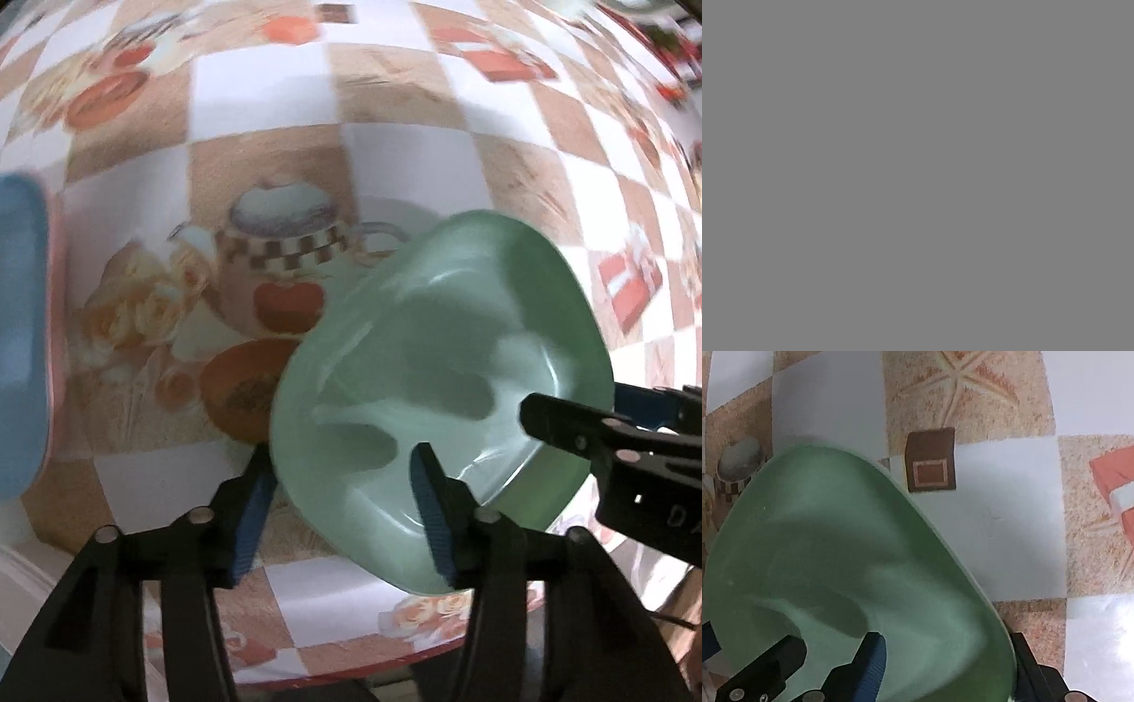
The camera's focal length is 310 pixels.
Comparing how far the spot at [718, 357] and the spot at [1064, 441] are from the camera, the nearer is the spot at [1064, 441].
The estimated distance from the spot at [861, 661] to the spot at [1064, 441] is 0.110 m.
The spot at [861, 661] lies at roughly 0.096 m from the camera.
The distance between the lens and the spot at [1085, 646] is 0.111 m.
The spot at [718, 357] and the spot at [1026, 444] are 0.225 m apart.
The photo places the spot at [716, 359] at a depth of 0.173 m.
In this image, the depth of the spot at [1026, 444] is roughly 0.113 m.
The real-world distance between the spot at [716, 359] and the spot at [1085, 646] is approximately 0.297 m.
